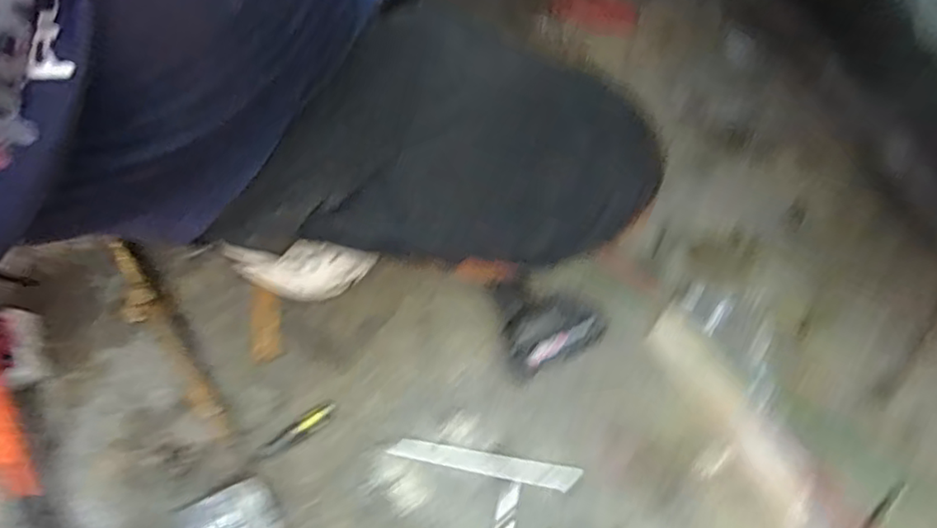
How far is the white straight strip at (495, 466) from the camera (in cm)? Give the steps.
Edge pixels: (388, 447), (577, 482)
True size across the view ≈ 23.0 cm
Size in the image = sqrt((577 - 388)^2 + (482 - 447)^2) = 192 px
Focal length ≈ 620 px
Distance from the camera = focal length * true size / size in the image = 620 * 23.0 / 192 = 74.3 cm
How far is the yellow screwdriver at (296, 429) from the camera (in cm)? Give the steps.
Edge pixels: (261, 458), (334, 403)
True size across the view ≈ 11.0 cm
Size in the image = sqrt((334 - 261)^2 + (458 - 403)^2) = 91 px
Distance from the camera = focal length * true size / size in the image = 620 * 11.0 / 91 = 74.9 cm
